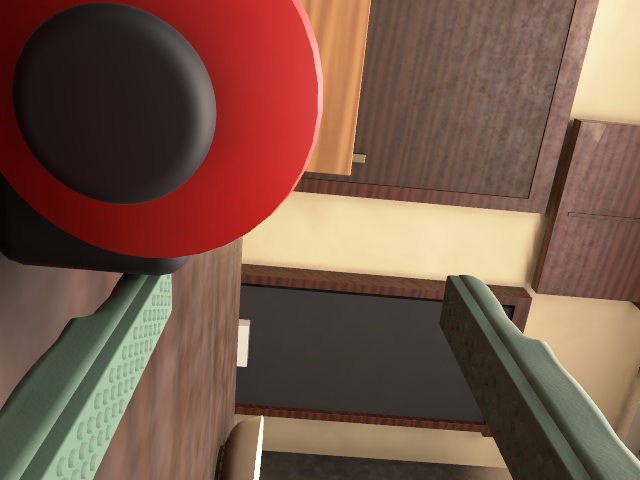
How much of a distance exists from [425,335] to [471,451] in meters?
0.961

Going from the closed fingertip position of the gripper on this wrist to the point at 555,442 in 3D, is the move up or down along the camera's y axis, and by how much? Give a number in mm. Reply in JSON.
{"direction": "down", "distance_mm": 20}

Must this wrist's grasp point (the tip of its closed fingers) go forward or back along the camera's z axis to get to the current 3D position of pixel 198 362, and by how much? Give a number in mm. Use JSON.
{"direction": "forward", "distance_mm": 323}

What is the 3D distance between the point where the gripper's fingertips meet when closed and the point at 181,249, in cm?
5.9

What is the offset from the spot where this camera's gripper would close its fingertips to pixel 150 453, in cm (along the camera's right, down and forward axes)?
(-9.9, 11.3, 17.1)

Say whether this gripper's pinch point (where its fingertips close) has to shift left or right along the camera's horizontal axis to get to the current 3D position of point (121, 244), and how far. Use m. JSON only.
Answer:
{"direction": "left", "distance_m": 0.038}

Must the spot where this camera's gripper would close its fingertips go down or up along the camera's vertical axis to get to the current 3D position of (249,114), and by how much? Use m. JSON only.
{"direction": "up", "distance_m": 0.039}

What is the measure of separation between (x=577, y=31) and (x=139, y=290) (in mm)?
2788

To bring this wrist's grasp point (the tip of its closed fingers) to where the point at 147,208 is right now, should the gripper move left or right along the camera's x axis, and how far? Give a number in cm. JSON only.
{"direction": "left", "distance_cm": 3.0}

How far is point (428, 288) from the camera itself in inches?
114.99

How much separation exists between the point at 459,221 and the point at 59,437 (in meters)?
2.921

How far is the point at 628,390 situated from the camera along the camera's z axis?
3298 millimetres

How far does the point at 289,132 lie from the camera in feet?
0.349

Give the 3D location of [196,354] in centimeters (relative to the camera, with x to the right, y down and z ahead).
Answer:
(-10.5, 9.7, 47.6)

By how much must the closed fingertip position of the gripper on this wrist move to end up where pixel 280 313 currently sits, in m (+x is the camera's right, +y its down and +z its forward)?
(-0.207, 0.375, 2.819)

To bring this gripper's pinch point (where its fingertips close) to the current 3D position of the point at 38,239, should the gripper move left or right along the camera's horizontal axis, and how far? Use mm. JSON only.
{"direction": "left", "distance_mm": 66}

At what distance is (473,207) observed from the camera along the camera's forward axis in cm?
278.5

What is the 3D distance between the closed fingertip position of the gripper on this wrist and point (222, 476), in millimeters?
589

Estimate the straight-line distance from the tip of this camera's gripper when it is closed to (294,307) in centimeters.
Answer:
283.0

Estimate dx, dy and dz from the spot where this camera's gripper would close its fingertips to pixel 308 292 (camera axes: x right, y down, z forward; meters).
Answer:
(-0.057, 0.259, 2.774)
